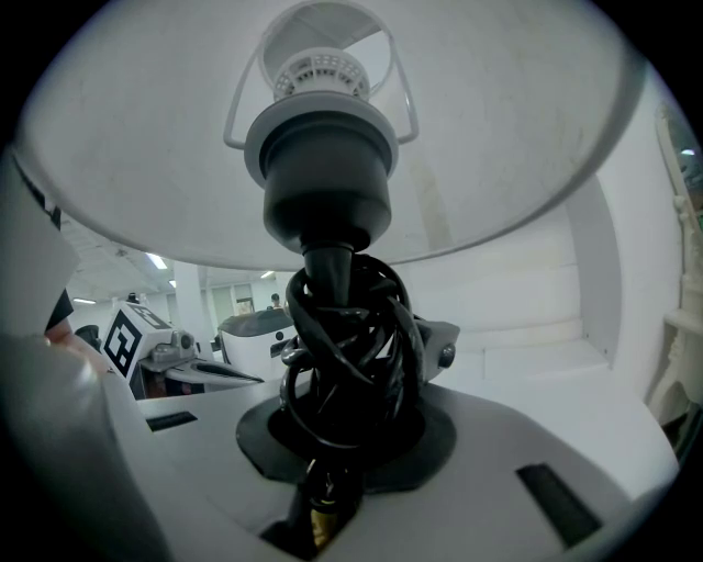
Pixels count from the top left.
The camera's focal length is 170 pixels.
> Report the point-to-point distance between the surface at [421, 307] and the surface at [311, 266].
0.709 m.
> Estimate the camera's range to the surface at [421, 307].
0.698 m.
> I'd like the distance from the camera to the surface at [468, 269].
0.559 m.
> hey which is further back, the surface at [311, 266] or the surface at [498, 246]
The surface at [498, 246].
> please estimate depth for the surface at [321, 261]
0.080 m.
> Tell me the distance from the viewpoint to the surface at [247, 324].
0.843 m.
> Checking: how far is the surface at [459, 287] from my camera right now?
0.585 m.
